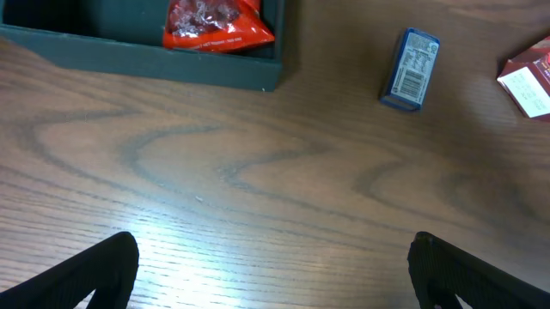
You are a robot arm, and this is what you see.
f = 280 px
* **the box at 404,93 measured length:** 8.0 cm
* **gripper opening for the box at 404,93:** 4.0 cm
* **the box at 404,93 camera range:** 27.6 cm
